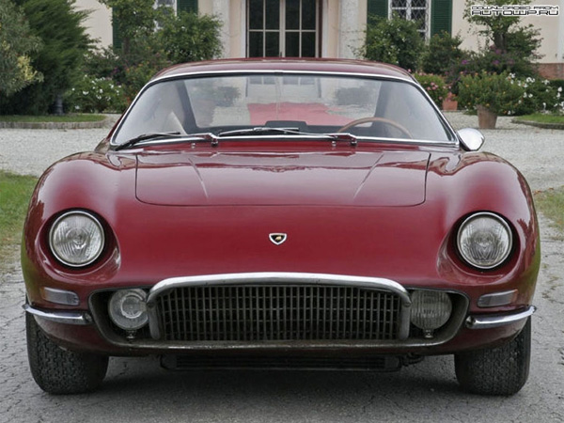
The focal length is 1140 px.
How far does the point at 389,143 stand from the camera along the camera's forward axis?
189 inches

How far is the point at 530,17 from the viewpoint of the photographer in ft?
99.7

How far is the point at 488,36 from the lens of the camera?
2925cm

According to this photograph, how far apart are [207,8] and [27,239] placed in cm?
2765

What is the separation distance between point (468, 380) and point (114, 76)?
23.0 m

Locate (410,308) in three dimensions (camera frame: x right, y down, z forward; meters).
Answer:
(0.42, 0.32, 3.76)

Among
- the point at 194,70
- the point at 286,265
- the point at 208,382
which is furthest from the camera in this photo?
the point at 194,70

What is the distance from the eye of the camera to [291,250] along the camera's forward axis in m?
3.76

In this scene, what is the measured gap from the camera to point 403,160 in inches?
174

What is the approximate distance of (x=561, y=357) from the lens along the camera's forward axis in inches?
193

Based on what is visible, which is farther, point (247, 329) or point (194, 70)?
point (194, 70)

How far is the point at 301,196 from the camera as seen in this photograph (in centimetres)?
394

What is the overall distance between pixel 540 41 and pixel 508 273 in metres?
27.5

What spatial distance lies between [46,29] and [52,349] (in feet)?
63.5

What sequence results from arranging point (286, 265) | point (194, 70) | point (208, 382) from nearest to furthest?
point (286, 265) → point (208, 382) → point (194, 70)

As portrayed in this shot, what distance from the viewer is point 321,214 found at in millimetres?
3873

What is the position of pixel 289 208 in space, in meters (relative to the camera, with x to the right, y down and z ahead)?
(0.03, -0.01, 3.89)

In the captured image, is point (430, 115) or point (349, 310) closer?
point (349, 310)

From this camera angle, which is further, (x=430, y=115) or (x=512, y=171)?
(x=430, y=115)

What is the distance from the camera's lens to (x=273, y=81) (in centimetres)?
530

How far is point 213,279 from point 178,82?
1.86 metres

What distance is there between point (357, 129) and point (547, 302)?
1.80 metres

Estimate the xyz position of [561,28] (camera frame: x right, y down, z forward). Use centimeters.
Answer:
(748, -489, 3062)
